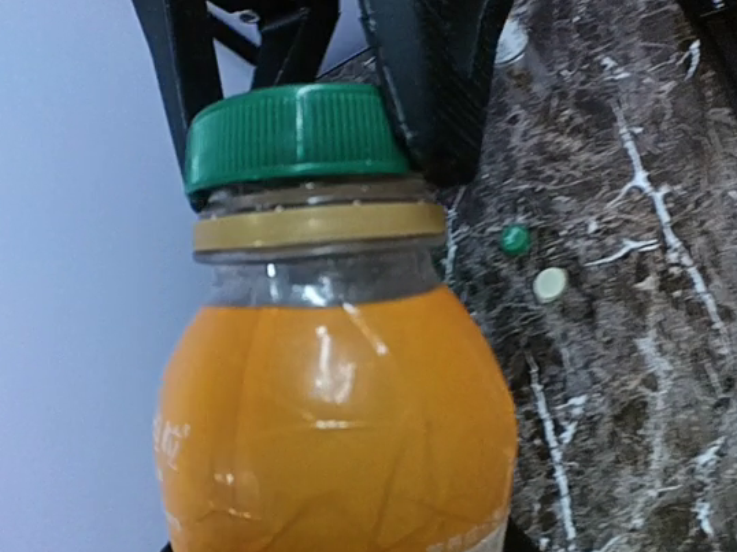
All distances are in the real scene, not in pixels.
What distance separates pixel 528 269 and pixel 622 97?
0.215m

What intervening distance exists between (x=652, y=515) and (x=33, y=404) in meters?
0.682

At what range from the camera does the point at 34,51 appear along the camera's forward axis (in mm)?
538

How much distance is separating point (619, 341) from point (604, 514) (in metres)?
0.145

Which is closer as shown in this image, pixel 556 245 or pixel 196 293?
pixel 556 245

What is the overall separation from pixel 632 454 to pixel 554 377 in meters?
0.101

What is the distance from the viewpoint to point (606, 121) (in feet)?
1.424

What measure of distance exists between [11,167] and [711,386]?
0.824 m

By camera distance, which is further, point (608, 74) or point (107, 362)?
point (107, 362)

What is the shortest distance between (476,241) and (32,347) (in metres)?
0.567

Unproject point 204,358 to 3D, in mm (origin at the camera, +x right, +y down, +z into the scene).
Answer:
(-20, 10, 56)

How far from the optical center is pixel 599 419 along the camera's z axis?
13.81 inches

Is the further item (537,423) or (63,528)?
(63,528)

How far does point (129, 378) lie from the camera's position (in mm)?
596

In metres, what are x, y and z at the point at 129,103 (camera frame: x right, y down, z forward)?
(-0.389, -0.282, 0.664)

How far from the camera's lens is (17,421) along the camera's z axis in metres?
0.461

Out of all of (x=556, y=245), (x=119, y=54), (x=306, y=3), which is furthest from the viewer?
(x=119, y=54)

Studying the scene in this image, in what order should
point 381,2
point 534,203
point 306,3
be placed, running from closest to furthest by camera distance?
point 381,2 < point 306,3 < point 534,203

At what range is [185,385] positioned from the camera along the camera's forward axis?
0.183ft

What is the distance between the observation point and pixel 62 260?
1.802ft

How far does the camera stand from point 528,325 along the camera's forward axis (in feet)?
1.399

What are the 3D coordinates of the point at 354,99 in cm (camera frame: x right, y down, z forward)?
(-0.2, -2.3, 5.9)

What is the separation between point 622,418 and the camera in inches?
13.32
